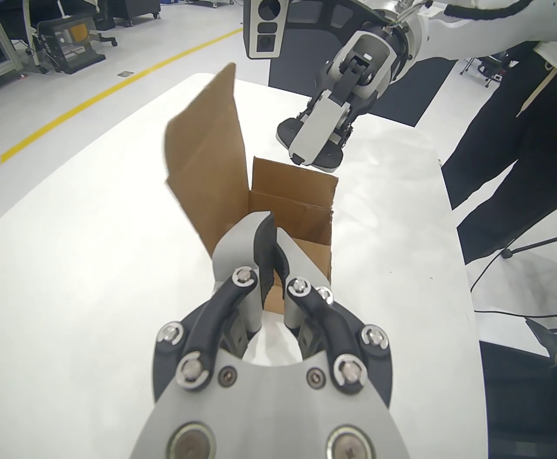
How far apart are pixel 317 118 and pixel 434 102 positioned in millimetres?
3360

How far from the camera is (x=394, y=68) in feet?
0.597

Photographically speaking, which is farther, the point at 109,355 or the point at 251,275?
the point at 109,355

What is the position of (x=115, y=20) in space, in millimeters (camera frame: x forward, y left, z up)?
(2856, 2434, 3306)

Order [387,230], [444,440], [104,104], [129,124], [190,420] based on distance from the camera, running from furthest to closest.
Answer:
1. [104,104]
2. [129,124]
3. [387,230]
4. [444,440]
5. [190,420]

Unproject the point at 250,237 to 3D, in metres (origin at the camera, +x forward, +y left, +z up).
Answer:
(0.089, 0.009, -0.002)

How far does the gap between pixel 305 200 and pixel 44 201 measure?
343 millimetres

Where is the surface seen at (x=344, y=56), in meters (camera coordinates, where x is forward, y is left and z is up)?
(0.149, -0.055, 0.132)

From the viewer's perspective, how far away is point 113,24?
2742mm

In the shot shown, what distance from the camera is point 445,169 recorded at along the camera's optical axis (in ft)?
2.576

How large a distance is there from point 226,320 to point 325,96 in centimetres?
15.6

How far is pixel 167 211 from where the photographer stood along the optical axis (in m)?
0.271

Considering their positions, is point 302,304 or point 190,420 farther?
point 302,304

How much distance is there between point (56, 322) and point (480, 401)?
422 mm

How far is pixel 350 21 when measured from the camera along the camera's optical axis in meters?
0.180

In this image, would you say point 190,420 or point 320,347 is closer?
point 190,420

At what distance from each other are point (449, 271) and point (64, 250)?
0.473 meters

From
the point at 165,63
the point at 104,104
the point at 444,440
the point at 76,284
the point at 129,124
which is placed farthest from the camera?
the point at 165,63

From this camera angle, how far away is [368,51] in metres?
0.154

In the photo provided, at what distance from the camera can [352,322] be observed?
0.078m

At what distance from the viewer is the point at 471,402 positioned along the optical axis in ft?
0.579

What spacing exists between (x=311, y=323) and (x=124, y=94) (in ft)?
7.658

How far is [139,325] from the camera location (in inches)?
7.63
